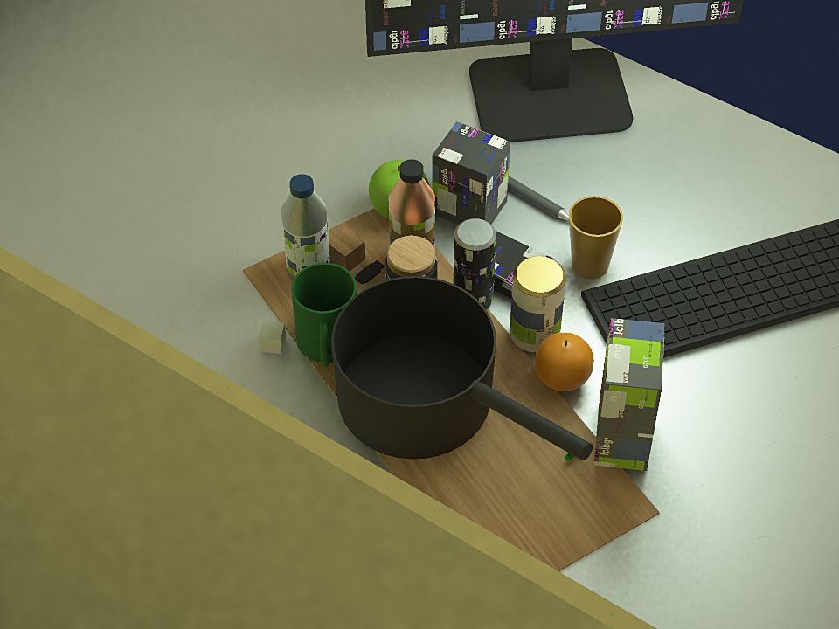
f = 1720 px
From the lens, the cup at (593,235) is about 2.2 m away.
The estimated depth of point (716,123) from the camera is 2.5 m.
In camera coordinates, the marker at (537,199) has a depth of 2.4 m.
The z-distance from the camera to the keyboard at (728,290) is 2.3 m.
